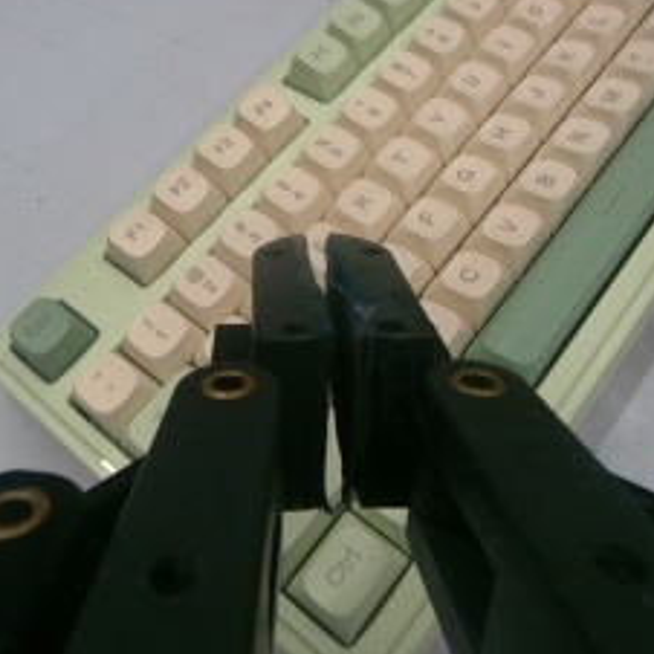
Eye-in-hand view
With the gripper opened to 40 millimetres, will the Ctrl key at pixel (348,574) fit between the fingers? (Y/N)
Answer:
Y
